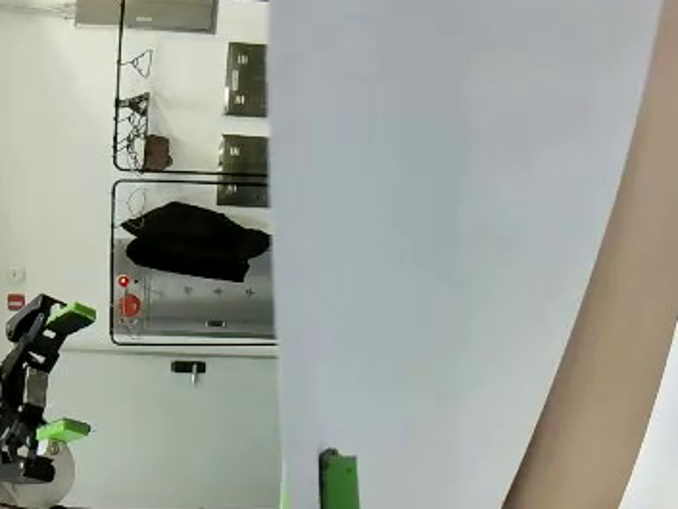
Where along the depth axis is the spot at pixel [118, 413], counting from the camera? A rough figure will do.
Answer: Around 463 cm.
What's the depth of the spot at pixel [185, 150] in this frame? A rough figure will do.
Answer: Around 416 cm.
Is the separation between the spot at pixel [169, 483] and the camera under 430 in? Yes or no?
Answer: Yes.
